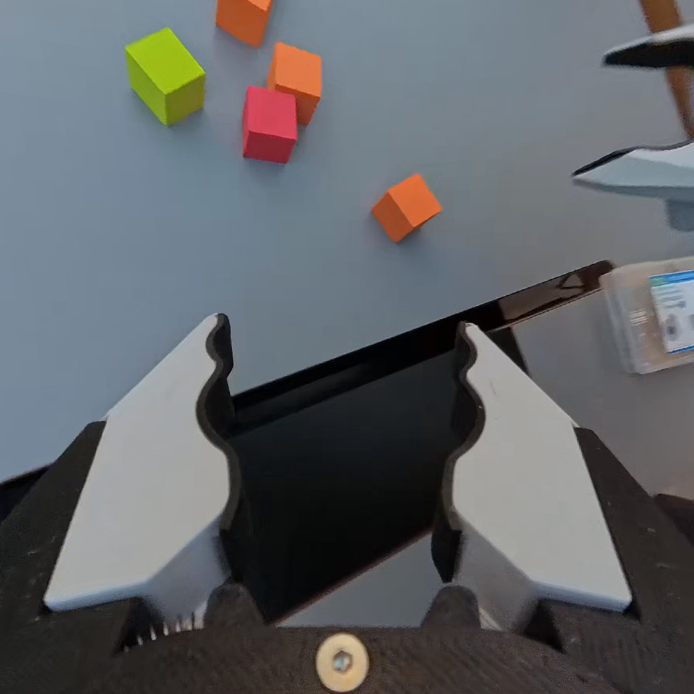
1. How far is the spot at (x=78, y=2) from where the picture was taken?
Its depth is about 231 millimeters.
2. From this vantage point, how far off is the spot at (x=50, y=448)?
Somewhere near 196 millimeters.
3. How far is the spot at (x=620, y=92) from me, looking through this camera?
It's about 382 millimeters away.
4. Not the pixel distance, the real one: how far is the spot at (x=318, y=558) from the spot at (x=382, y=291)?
roughly 157 millimeters
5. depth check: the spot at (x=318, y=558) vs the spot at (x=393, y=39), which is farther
The spot at (x=393, y=39) is the farther one.
